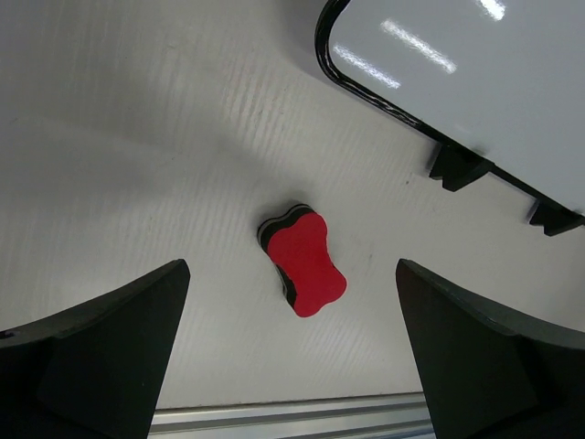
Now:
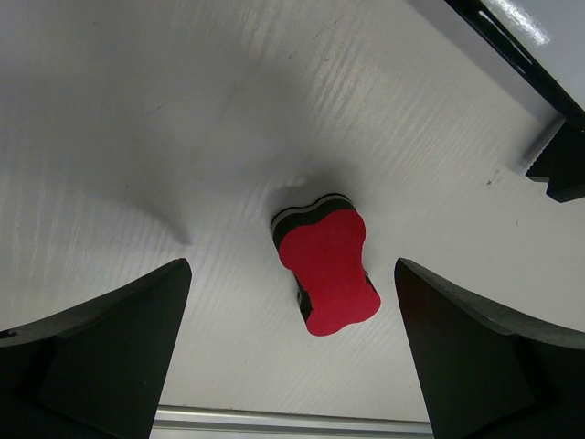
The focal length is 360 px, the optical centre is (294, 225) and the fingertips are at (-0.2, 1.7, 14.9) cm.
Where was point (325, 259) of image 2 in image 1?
[301, 252]
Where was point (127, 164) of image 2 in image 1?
[144, 198]
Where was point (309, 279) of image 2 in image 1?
[291, 270]
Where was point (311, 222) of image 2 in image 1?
[287, 226]
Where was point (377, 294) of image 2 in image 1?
[343, 277]
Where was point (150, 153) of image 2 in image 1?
[162, 189]
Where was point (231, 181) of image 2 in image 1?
[224, 204]
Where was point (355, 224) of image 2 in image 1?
[319, 224]
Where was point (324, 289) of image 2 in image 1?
[303, 277]
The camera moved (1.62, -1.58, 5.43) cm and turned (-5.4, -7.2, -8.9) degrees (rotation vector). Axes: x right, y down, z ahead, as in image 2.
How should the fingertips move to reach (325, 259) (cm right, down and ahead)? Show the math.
Same point in image 1: (301, 252)
Lens distortion: small
With the camera's turn undone = (301, 252) rotated by (5.4, 7.2, 8.9) degrees = (345, 223)
Shift in y = 223 - 259 = -36 px
Pixels from centre = 223 - 225 = -2 px
Depth = (focal length * move down - pixels from centre * move ahead) / shift = (360 * (-1.58) - (-2) * 5.43) / (-36) = (-568.8 - (-10.86)) / (-36) = -557.94 / (-36) = 15.5 cm
Right of the camera = (x - centre x) * depth / focal length = (325 - 294) * 15.5 / 360 = 1.3 cm
Down from the camera = (y - centre y) * depth / focal length = (259 - 225) * 15.5 / 360 = 1.5 cm
From the fingertips = (right, down, depth) - fingertips = (1.3, 1.5, 15.5) - (-0.2, 1.7, 14.9) = (1.5, -0.2, 0.6) cm
Between the fingers? maybe
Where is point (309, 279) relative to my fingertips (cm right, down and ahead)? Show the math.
Same point in image 1: (291, 270)
Lens distortion: small
With the camera's turn undone = (291, 270) rotated by (5.4, 7.2, 8.9) degrees = (332, 239)
Shift in y = 239 - 279 = -40 px
Pixels from centre = 239 - 225 = 14 px
Depth = (focal length * move down - pixels from centre * move ahead) / shift = (360 * (-1.58) - 14 * 5.43) / (-40) = (-568.8 - 76.02) / (-40) = -644.82 / (-40) = 16.1 cm
Right of the camera = (x - centre x) * depth / focal length = (309 - 294) * 16.1 / 360 = 0.7 cm
Down from the camera = (y - centre y) * depth / focal length = (279 - 225) * 16.1 / 360 = 2.4 cm
From the fingertips = (right, down, depth) - fingertips = (0.7, 2.4, 16.1) - (-0.2, 1.7, 14.9) = (0.9, 0.7, 1.2) cm
Between the fingers? maybe
